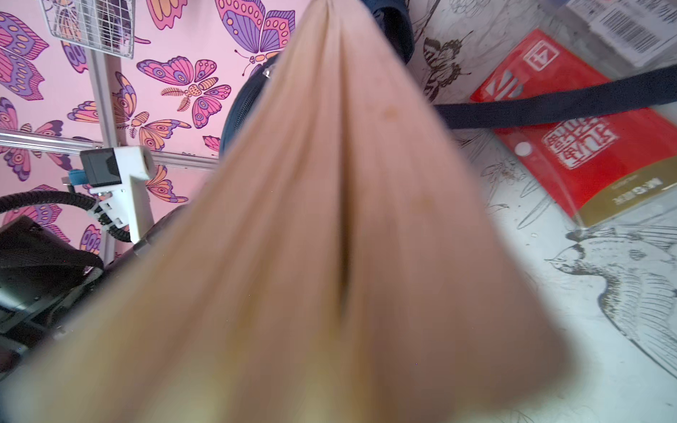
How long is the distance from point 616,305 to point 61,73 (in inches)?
38.75

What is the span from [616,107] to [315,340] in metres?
0.273

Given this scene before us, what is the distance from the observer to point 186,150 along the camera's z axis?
0.847 metres

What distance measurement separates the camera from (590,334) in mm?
206

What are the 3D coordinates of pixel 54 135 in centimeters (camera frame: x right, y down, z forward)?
(-80.9, -20.1, 66.9)

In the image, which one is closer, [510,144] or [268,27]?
[510,144]

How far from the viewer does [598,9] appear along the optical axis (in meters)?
0.191

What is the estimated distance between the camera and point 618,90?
18.8 cm

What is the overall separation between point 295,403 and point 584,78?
0.307m

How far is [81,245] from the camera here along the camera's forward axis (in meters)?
0.646

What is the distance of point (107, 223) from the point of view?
231 millimetres

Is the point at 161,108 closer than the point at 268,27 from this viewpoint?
No

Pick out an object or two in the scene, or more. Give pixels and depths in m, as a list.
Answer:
- red packet [577,144]: 0.207 m
- backpack strap [555,103]: 0.215 m

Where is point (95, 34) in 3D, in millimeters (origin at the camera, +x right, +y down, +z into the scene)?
(-433, -294, 417)

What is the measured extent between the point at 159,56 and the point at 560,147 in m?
0.749

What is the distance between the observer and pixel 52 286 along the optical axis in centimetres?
20.0

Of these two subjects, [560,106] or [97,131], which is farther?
[97,131]

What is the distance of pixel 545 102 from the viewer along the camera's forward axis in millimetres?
220
